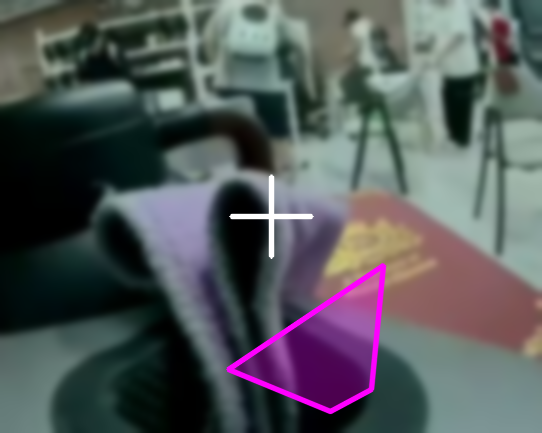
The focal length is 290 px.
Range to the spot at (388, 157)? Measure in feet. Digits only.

8.4

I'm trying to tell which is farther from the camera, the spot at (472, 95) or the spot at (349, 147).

spot at (349, 147)

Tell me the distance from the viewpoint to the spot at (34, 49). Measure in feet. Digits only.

10.1

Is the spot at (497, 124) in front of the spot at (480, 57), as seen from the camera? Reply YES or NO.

YES.

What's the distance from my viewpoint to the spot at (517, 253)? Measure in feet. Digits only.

3.8

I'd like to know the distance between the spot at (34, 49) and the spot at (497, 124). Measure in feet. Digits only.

17.4

